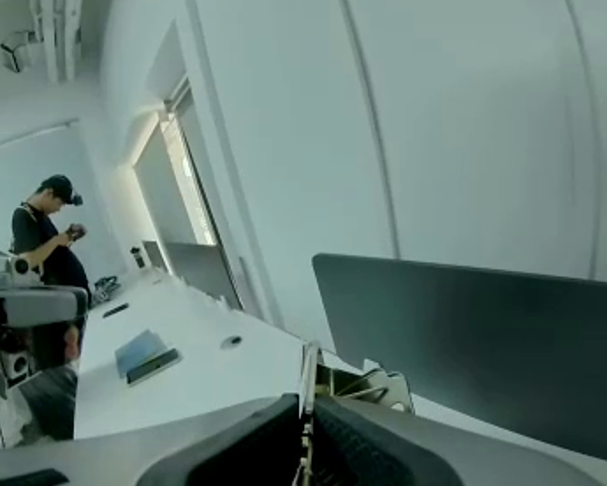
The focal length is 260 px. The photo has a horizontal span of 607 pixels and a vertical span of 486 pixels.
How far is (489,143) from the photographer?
0.304m

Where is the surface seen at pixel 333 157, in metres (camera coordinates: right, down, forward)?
(0.057, -0.165, 0.501)

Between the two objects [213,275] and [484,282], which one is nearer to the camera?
[484,282]

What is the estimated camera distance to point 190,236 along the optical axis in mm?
1729

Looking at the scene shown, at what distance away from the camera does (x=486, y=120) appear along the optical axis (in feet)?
0.974

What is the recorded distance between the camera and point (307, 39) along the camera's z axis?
1.443 ft

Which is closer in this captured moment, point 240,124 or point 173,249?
point 240,124

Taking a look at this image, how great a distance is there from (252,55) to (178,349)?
84.7 cm

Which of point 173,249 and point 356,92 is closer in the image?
point 356,92

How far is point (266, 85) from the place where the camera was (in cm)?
55.9

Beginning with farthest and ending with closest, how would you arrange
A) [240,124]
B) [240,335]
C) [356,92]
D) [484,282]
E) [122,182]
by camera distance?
[122,182]
[240,335]
[240,124]
[356,92]
[484,282]

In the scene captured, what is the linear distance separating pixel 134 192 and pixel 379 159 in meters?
2.778

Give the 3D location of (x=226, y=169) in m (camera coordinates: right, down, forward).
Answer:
(-0.229, -0.219, 0.764)

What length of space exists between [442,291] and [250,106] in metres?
0.596

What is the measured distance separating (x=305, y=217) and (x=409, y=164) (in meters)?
0.282

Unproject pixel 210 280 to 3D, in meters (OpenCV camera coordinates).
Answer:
(-0.363, 0.145, 0.993)

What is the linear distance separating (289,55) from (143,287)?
5.473 ft

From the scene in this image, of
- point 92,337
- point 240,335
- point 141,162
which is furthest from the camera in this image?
point 141,162

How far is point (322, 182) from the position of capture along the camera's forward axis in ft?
1.781

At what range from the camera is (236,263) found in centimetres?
91.5

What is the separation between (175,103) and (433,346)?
157.6 centimetres

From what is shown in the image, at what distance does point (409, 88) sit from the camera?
1.164 ft

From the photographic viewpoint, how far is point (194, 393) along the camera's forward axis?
0.544 metres
